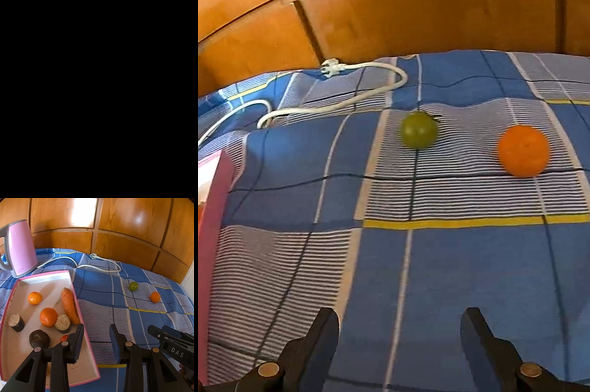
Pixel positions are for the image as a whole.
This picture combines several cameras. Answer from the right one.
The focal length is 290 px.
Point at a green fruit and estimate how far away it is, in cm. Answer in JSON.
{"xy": [418, 129], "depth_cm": 22.9}
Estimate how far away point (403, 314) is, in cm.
16.1
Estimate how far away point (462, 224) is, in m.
0.190
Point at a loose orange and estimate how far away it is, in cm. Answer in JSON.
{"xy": [523, 150], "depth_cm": 18.3}
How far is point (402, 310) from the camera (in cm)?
16.2
